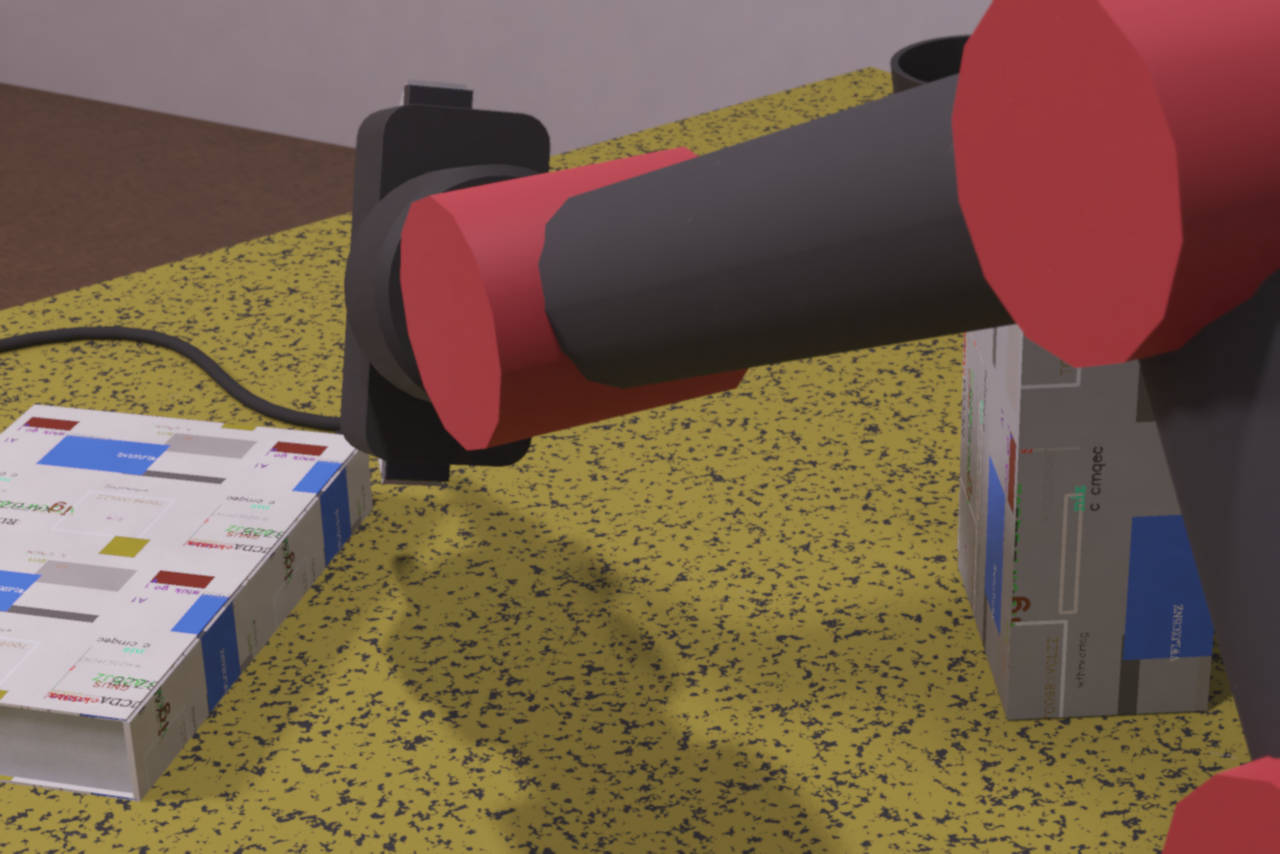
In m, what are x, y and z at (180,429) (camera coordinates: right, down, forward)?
(-0.161, 0.001, 0.881)

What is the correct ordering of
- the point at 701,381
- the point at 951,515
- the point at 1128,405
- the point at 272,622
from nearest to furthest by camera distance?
the point at 701,381
the point at 1128,405
the point at 272,622
the point at 951,515

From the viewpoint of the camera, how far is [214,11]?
400.2 cm

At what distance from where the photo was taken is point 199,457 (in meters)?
0.860

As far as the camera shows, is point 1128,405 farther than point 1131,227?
Yes

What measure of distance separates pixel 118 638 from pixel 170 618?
0.058 feet

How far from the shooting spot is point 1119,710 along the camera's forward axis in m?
0.747

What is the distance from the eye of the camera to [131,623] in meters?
0.759

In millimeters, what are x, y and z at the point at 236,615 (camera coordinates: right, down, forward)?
(-124, 58, 776)

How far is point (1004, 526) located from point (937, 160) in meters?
0.317

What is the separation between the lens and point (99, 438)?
2.874 feet

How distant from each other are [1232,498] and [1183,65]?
2.65 inches

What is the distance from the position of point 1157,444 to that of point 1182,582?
0.151 ft

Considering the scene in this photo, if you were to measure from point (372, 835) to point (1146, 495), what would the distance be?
0.239 m

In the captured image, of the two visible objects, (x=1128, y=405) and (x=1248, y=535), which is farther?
(x=1128, y=405)

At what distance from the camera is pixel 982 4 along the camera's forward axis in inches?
129.93

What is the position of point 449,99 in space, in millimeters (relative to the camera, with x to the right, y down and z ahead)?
(-56, -97, 746)

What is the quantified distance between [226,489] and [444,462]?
14.7cm

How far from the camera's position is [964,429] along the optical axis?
804 millimetres

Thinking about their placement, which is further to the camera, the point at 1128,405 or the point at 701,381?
the point at 1128,405

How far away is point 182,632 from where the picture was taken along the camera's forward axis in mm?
753

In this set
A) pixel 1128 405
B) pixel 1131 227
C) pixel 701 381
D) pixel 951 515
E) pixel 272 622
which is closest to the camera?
pixel 1131 227

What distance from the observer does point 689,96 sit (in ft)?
11.795
